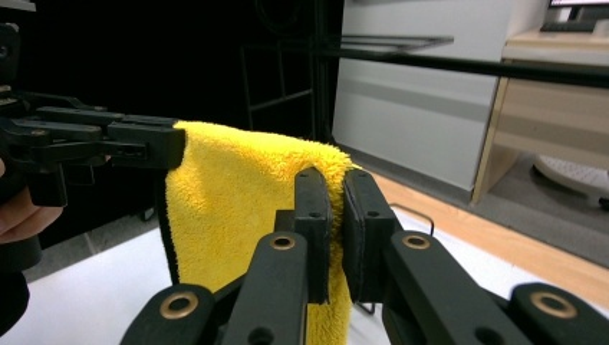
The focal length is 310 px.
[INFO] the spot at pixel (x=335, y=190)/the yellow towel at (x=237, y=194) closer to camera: The spot at pixel (x=335, y=190)
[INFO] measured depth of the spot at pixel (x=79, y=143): 164 millimetres
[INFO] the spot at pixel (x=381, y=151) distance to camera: 1776 millimetres
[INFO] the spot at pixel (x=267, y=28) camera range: 1419 millimetres
